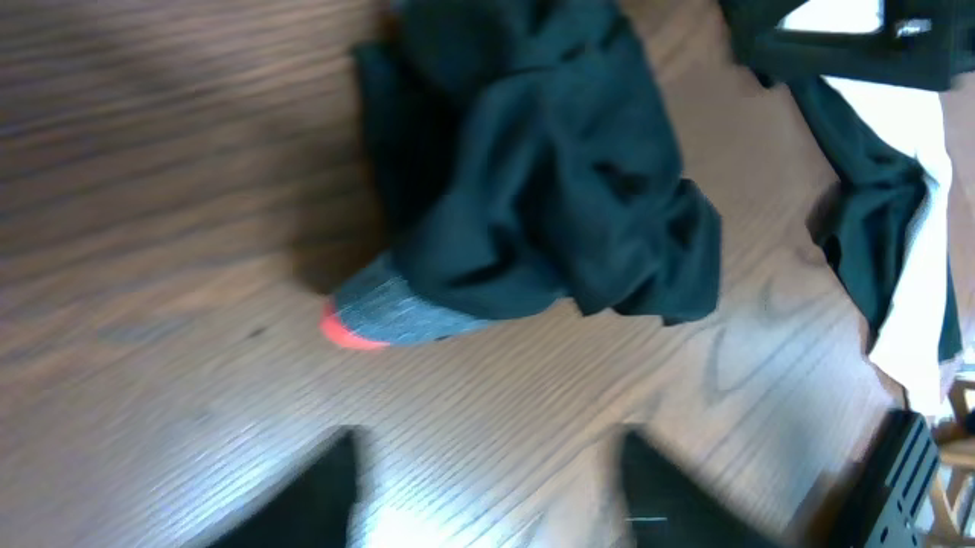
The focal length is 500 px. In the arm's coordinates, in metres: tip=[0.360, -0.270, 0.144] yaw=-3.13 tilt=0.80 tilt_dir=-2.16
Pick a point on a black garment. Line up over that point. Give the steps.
Black garment: at (546, 210)
Going straight down, the gripper lands at: (319, 397)
Error right in the picture: about 0.052 m
Error up in the picture: about 0.069 m
Picture right, in the arm's axes = (cos(yaw), sin(yaw)) = (cos(-3.13), sin(-3.13)) = (-1.000, -0.012)
Picture up, in the arm's axes = (-sin(yaw), cos(yaw)) = (0.012, -1.000)
Move = error right * picture right + error up * picture up = 0.052 * (-1.000, -0.012) + 0.069 * (0.012, -1.000) = (-0.051, -0.070) m
New position = tip + move = (0.360, -0.270) + (-0.051, -0.070) = (0.309, -0.340) m
Length of the move = sqrt((-0.051)^2 + (-0.070)^2) = 0.087 m
Lined up before the move (within 0.02 m)? 0.087 >= 0.02, so no
